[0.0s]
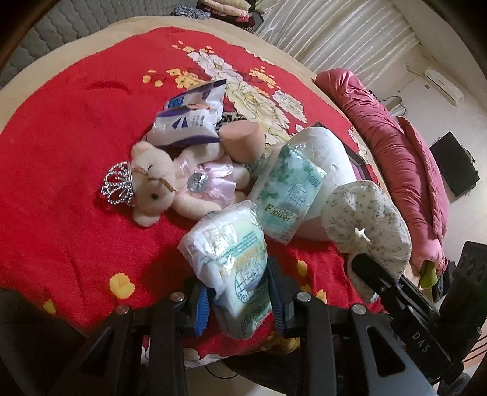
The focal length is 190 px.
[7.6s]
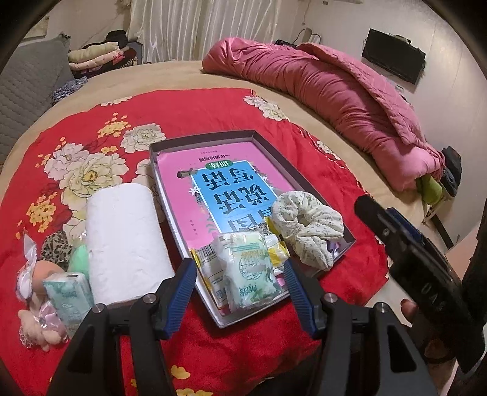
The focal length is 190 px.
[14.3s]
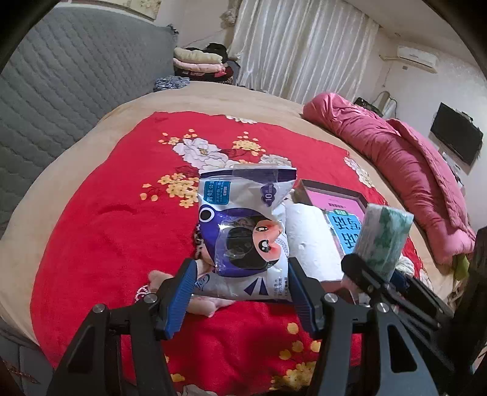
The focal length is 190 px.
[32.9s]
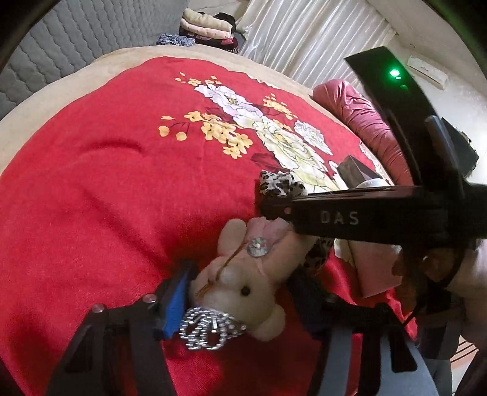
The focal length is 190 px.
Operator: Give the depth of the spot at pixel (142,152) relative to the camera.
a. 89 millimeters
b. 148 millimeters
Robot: b
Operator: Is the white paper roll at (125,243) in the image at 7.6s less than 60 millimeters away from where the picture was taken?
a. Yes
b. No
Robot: b
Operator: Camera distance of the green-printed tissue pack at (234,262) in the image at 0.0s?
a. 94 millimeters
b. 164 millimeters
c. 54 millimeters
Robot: a
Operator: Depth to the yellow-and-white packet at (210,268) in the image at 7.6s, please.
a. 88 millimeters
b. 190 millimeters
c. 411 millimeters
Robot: b
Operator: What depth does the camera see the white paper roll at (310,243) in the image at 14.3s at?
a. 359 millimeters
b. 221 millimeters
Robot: b
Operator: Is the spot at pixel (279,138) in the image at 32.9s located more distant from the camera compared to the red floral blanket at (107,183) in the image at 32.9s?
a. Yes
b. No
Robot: a
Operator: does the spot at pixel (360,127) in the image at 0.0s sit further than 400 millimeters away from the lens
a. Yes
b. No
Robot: a
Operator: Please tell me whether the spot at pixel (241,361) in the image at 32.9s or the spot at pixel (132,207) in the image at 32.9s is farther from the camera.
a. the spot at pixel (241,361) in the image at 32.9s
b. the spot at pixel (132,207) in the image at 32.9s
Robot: b
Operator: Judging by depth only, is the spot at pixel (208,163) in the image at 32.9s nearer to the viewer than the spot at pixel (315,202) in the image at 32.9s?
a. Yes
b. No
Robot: b
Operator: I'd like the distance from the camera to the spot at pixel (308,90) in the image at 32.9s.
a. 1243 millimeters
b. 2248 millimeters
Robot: a
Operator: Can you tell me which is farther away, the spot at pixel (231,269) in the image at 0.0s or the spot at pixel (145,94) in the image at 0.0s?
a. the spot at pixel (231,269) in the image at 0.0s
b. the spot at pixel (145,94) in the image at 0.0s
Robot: b
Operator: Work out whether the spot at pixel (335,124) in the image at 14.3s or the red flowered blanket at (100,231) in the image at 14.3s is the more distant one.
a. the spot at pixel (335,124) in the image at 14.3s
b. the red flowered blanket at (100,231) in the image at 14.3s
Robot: a
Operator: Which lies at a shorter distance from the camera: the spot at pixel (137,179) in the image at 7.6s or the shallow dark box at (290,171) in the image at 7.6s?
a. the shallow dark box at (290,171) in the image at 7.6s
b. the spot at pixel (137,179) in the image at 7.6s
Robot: b
